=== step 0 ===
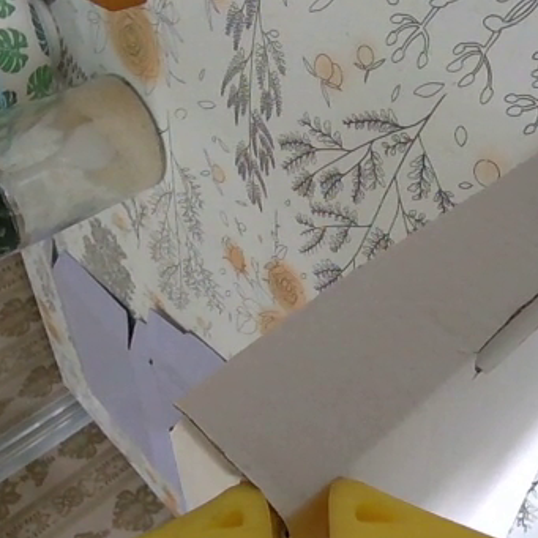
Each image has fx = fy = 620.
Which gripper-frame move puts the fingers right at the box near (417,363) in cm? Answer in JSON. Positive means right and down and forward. {"right_cm": 1.9, "down_cm": -1.6, "forward_cm": 1.9}
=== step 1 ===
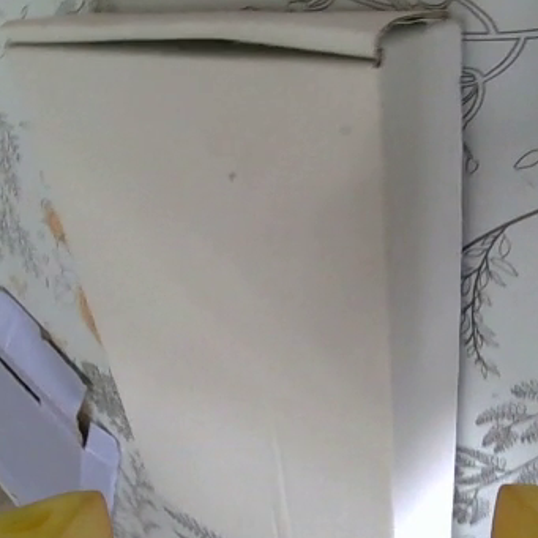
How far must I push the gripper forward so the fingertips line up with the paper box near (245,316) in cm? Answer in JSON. {"value_cm": 7.9}
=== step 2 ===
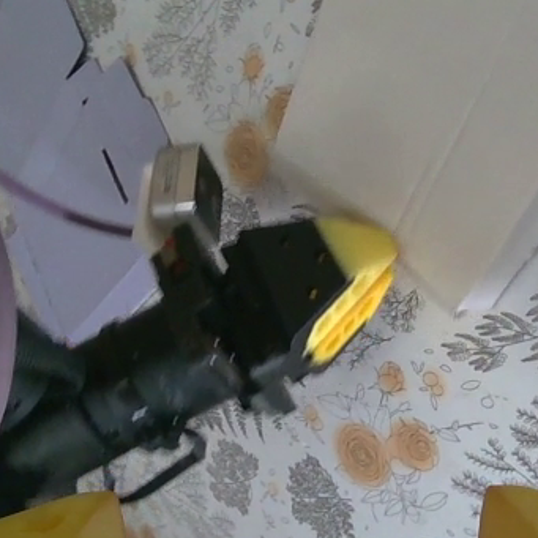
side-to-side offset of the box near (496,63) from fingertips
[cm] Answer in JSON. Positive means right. {"right_cm": 7.9}
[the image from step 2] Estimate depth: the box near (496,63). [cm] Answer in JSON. {"value_cm": 24.1}
